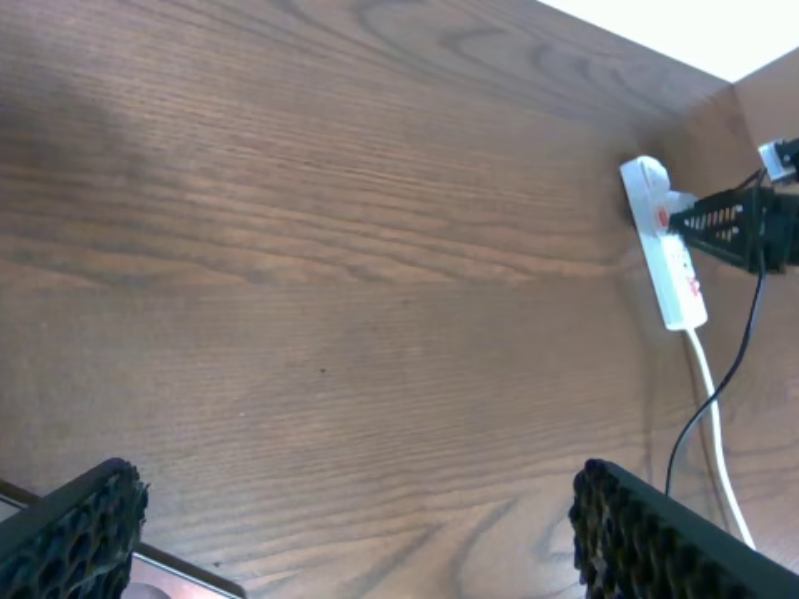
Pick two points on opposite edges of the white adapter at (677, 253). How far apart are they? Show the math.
Actual span ≈ 20.2 cm
Opposite edges: (650, 157), (698, 325)
Span in pixels = √((698 − 650)² + (325 − 157)²) = 175 px
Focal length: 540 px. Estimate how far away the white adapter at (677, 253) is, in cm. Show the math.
Distance = focal length × actual span / span in pixels = 540 × 20.2 / 175 = 62.3 cm
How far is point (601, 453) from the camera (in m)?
0.50
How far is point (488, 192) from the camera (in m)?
0.51
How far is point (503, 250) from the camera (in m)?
0.50
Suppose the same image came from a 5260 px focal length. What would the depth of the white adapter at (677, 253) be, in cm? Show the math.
Distance = focal length × actual span / span in pixels = 5260 × 20.2 / 175 = 607.2 cm
